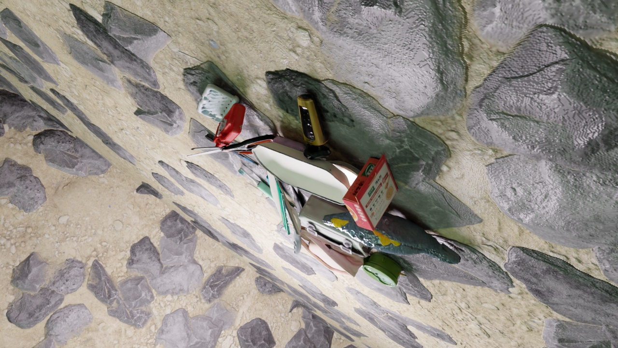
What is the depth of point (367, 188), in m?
0.886
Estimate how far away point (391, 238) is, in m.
1.012
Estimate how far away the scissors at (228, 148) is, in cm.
110.9
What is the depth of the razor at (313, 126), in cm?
89.3
